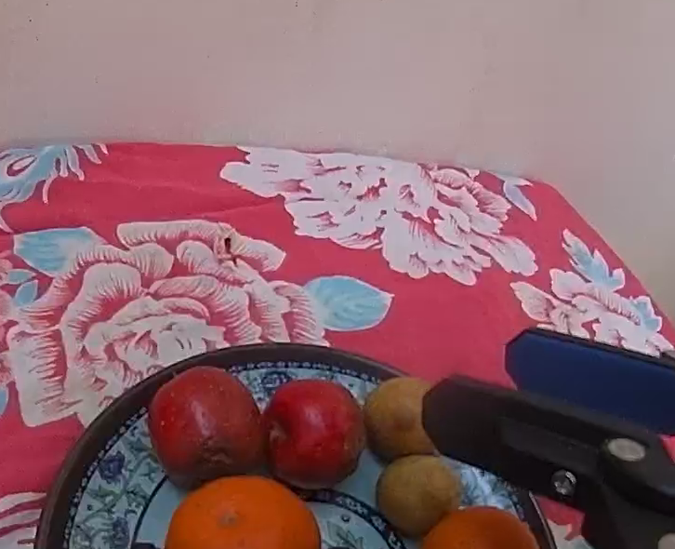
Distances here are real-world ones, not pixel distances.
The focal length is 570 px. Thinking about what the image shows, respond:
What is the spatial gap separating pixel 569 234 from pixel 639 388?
0.252 m

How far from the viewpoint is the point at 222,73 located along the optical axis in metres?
0.273

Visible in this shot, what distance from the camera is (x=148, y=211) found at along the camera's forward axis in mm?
237

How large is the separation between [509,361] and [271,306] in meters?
0.095

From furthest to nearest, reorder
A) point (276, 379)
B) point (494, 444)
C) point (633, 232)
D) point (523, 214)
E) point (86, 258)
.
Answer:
point (633, 232), point (523, 214), point (86, 258), point (276, 379), point (494, 444)

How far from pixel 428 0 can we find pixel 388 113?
74 mm

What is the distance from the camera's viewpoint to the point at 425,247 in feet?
0.933

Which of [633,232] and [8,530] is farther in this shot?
[633,232]

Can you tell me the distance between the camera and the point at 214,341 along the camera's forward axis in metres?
0.193

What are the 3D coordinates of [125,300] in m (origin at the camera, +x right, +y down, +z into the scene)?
(-0.076, 0.008, 0.195)

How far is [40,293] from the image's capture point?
0.186m

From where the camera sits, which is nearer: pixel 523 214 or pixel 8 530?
pixel 8 530

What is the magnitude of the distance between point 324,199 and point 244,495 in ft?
0.644

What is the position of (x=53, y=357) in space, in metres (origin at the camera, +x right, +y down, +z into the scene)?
(-0.091, 0.024, 0.166)

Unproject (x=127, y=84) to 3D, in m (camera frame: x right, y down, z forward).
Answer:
(-0.096, -0.097, 0.255)

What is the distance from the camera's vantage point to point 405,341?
0.225 meters

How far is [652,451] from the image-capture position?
8.8 cm

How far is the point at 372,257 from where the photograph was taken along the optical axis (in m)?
0.261

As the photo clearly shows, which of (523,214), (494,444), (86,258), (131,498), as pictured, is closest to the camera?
(494,444)

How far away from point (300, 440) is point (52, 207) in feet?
0.506

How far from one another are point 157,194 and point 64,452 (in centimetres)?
13.6

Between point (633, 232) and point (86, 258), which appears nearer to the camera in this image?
point (86, 258)

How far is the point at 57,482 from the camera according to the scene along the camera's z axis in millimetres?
123
